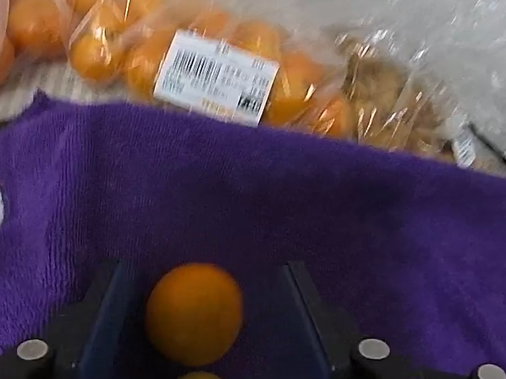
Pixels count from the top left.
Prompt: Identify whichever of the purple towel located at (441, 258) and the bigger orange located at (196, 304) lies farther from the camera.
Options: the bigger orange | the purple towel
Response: the purple towel

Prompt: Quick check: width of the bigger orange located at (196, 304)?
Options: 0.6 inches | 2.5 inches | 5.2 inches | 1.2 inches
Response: 1.2 inches

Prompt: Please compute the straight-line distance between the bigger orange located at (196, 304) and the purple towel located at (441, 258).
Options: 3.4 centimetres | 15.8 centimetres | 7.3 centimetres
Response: 15.8 centimetres

